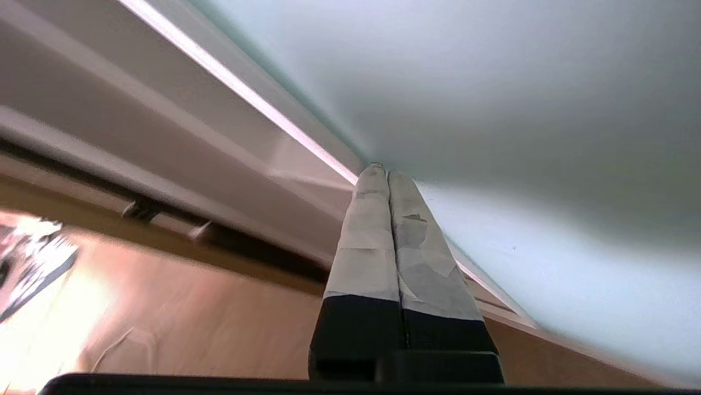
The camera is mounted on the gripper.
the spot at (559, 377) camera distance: 74.9 centimeters
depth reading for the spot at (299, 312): 115.2 centimeters
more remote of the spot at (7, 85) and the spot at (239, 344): the spot at (239, 344)
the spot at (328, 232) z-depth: 90.3 centimeters
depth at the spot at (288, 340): 112.3 centimeters
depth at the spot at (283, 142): 69.9 centimeters
